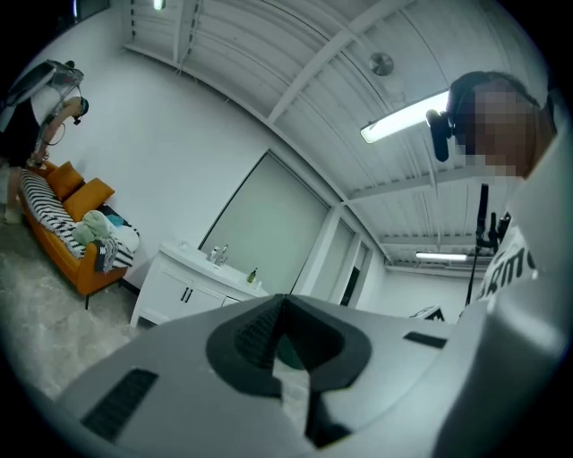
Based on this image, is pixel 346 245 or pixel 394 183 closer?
pixel 394 183

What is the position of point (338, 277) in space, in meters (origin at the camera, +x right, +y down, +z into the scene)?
(1.163, 1.053, 2.678)

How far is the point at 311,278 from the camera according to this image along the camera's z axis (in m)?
2.088

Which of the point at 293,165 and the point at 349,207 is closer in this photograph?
the point at 293,165

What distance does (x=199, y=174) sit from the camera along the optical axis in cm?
131.0

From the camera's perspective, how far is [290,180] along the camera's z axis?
2140 millimetres

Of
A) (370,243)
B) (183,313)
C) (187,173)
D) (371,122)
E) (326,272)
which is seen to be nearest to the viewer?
(183,313)

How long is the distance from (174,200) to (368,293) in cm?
436.2

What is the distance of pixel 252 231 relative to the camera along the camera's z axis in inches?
70.53

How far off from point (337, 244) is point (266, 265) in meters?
1.584

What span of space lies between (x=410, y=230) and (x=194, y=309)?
3811mm

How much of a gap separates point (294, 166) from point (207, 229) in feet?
5.160

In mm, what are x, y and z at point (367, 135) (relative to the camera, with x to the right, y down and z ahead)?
(846, -949, 1087)

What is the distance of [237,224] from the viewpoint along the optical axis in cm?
169.3

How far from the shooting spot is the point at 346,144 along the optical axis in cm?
159.6

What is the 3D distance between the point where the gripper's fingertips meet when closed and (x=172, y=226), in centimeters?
156.4

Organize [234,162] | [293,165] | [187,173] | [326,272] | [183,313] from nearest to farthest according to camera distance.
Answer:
[183,313] < [187,173] < [234,162] < [293,165] < [326,272]

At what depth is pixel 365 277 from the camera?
297.3 cm

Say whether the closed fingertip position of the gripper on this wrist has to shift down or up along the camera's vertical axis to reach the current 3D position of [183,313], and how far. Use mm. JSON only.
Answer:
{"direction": "down", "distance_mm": 618}

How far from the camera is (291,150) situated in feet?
6.427

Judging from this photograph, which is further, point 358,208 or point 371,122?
point 358,208

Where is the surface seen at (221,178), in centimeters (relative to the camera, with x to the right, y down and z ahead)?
(-73.2, -58.7, 144.6)

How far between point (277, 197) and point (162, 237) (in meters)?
1.551

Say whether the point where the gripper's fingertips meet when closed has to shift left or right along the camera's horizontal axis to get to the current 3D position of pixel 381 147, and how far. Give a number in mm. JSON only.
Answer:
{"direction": "right", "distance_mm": 1245}

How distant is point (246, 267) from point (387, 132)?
7.270 feet

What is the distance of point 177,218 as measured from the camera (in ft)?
3.913

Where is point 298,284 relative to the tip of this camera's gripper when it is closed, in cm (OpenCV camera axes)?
(22.5, 85.5, 199.8)
